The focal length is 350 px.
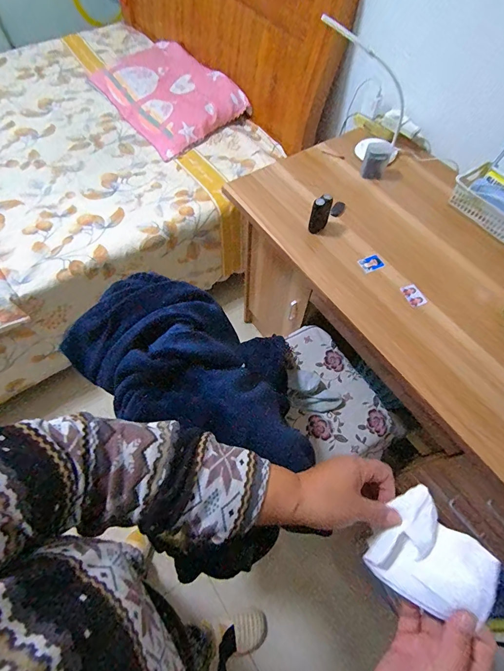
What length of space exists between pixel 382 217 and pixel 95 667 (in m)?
1.075

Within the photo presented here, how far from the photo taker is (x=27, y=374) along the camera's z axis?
1.297 meters

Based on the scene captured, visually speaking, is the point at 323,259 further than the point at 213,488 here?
Yes

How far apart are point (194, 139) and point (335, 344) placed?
1030mm

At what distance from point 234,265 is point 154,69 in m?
0.945

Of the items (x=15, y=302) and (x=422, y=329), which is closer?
(x=422, y=329)

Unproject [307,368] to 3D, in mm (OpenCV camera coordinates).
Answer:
(165, 98, 1050)

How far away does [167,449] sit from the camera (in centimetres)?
33.1

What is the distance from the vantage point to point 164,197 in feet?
4.287

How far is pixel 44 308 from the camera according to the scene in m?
1.165

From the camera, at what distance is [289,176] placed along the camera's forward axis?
3.236 ft

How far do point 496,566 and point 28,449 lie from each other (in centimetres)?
41.3

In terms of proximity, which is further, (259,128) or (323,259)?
(259,128)

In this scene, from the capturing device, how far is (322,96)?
1.182m

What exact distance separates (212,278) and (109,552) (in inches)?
52.92

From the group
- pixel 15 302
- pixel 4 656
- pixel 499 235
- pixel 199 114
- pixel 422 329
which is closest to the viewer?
pixel 4 656

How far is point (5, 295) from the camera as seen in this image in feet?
3.458

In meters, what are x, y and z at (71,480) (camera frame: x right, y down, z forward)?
(-0.146, 0.117, 0.284)

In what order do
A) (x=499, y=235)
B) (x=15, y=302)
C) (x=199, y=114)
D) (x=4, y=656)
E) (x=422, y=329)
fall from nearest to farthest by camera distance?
(x=4, y=656)
(x=422, y=329)
(x=499, y=235)
(x=15, y=302)
(x=199, y=114)

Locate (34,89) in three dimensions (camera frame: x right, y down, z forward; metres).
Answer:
(-1.048, -1.187, 1.697)

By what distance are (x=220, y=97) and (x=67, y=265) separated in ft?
3.073

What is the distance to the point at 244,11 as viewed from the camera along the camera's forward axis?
4.397ft

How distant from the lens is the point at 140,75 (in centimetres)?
157.8
